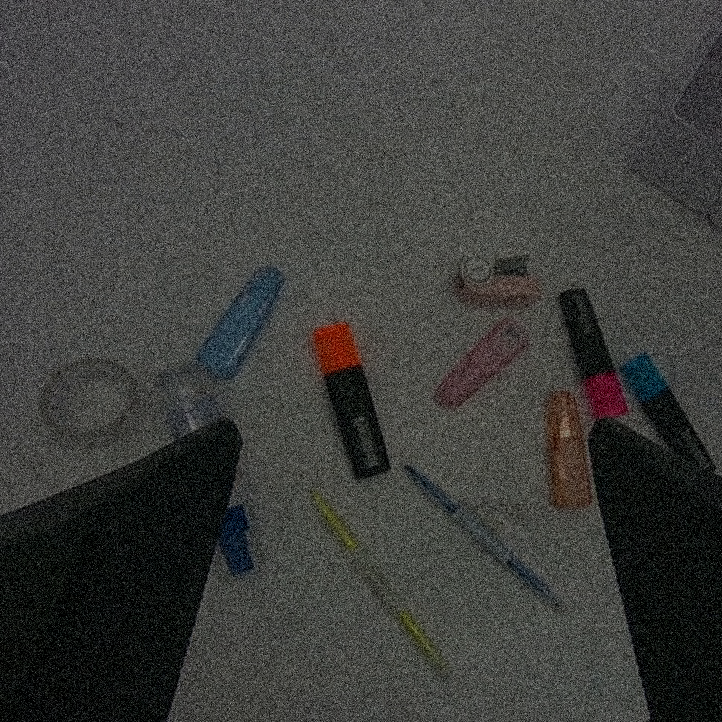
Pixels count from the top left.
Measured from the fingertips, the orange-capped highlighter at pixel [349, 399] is 9.6 inches away.
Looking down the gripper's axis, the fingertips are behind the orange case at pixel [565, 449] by 6.1 inches.
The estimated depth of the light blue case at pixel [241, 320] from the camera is 15.1 inches.
